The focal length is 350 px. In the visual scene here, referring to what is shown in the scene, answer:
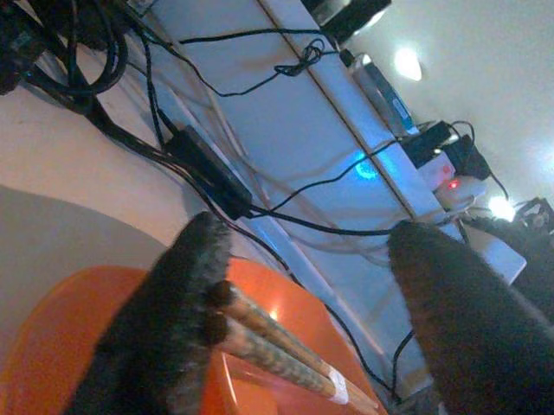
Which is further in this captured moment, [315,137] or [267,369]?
[315,137]

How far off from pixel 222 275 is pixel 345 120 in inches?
16.16

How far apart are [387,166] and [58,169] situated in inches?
15.16

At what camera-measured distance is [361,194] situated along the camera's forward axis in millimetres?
487

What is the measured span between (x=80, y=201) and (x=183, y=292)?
18.6 cm

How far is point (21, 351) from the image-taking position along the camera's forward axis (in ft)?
0.338

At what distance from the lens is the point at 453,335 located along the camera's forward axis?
0.068m

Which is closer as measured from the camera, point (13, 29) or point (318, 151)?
point (13, 29)

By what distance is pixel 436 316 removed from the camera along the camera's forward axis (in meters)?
0.073

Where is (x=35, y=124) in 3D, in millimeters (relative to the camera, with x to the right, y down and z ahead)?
(-160, -56, 224)

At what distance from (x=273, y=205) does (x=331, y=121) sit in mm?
138

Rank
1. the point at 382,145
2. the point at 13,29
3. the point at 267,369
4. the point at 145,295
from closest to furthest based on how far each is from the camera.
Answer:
the point at 145,295
the point at 267,369
the point at 13,29
the point at 382,145

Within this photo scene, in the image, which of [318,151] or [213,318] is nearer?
[213,318]

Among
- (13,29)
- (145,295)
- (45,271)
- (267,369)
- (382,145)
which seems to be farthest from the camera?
(382,145)

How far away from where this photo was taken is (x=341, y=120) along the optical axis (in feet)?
1.523

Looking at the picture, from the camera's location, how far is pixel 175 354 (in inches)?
2.41

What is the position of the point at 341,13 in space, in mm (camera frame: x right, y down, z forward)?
(89, -289, 506)

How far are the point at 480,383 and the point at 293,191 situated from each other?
427 mm

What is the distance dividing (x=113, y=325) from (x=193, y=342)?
0.015 m

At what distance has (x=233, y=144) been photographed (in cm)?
47.1

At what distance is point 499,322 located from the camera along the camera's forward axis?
63 mm

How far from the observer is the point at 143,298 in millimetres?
69

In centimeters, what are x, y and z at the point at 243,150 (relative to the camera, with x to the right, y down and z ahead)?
(-5.1, -8.0, 47.3)
